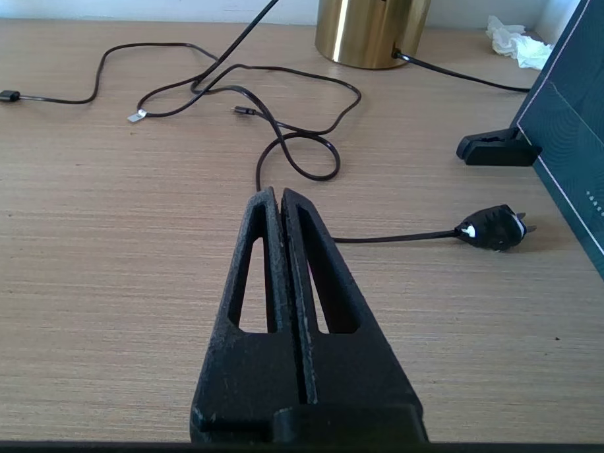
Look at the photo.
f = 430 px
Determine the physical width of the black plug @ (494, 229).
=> The true width of the black plug @ (494, 229) is 1.2 in.
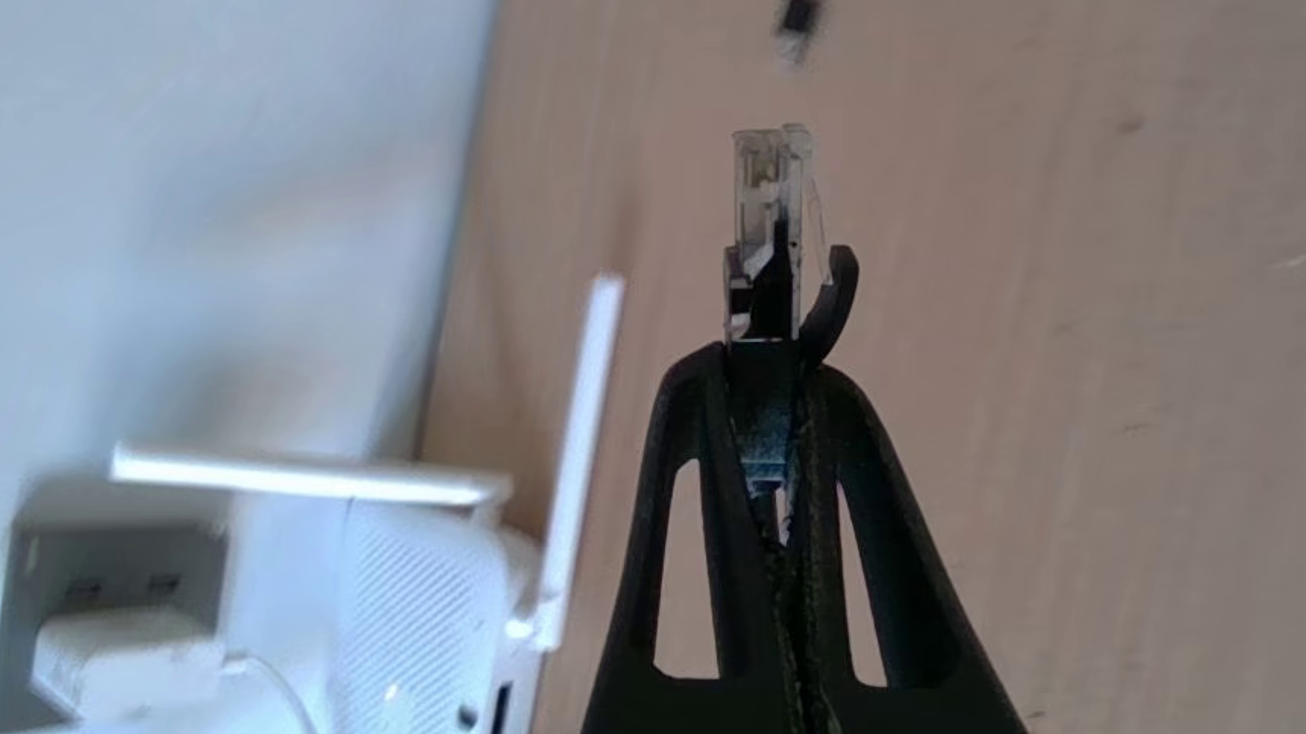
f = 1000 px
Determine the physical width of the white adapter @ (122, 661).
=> The true width of the white adapter @ (122, 661) is 1.8 in.
